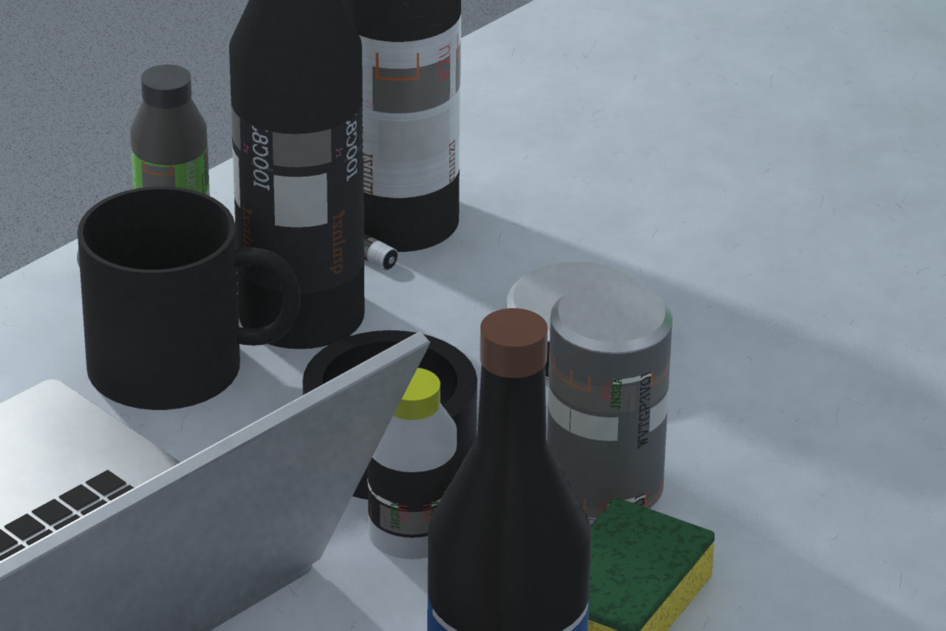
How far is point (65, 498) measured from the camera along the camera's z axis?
186.5 cm

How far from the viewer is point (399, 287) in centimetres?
206.1

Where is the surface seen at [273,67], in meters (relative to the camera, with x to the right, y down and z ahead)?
(-0.112, -0.139, 1.901)

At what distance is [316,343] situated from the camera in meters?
2.01

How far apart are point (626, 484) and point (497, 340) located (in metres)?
0.38

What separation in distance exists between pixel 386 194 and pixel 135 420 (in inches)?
9.08

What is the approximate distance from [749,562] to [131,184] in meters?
1.64

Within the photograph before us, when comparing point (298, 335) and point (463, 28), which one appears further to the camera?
point (463, 28)

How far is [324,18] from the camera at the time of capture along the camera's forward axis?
190.0 centimetres

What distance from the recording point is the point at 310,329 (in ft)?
6.56

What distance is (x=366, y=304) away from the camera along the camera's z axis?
204.6cm

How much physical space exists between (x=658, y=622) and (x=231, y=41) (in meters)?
0.42

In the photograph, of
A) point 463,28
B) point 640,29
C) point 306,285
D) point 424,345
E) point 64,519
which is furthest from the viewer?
point 463,28

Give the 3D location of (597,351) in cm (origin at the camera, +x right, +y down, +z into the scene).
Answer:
(6.6, 1.9, 180.5)

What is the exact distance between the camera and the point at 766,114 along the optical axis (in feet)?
7.32

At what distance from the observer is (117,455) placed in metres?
1.90

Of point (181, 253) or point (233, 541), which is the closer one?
point (233, 541)
